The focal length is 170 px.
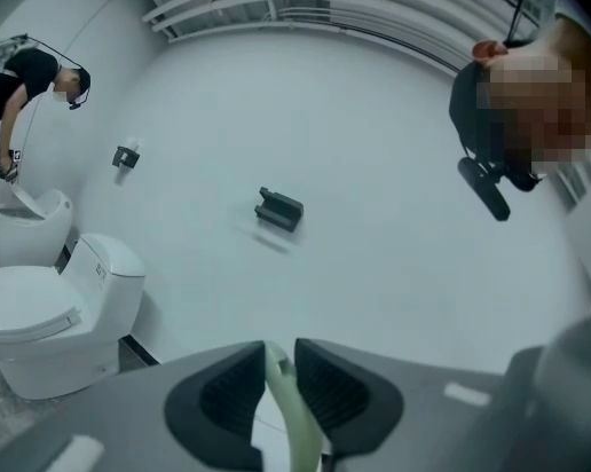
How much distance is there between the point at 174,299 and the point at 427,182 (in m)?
1.31

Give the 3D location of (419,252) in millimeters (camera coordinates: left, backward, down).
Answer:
(-518, -643, 57)

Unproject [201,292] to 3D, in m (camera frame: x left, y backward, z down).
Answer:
(0.424, -0.673, 0.251)

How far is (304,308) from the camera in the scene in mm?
637

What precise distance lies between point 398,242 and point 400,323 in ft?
1.09

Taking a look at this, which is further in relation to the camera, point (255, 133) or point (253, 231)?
point (255, 133)

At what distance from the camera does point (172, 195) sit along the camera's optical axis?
769 mm

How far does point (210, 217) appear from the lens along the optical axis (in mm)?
729

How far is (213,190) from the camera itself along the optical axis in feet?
2.46

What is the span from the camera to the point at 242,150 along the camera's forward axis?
2.543ft

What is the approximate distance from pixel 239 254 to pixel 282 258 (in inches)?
7.14

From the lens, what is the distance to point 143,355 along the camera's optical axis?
2.045 ft

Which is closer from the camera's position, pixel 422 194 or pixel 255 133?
pixel 422 194

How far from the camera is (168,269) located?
2.304ft

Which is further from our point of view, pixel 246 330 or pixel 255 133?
pixel 255 133

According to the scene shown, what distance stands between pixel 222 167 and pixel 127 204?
2.324 ft

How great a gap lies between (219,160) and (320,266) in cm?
69.0

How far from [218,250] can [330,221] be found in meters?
0.49

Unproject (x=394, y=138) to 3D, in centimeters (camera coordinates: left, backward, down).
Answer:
(-47.8, -73.7, -47.6)

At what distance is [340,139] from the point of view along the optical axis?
0.75 meters

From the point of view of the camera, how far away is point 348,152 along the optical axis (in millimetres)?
735

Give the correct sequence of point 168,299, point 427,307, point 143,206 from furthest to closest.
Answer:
1. point 143,206
2. point 168,299
3. point 427,307

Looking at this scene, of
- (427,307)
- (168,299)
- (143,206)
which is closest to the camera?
(427,307)
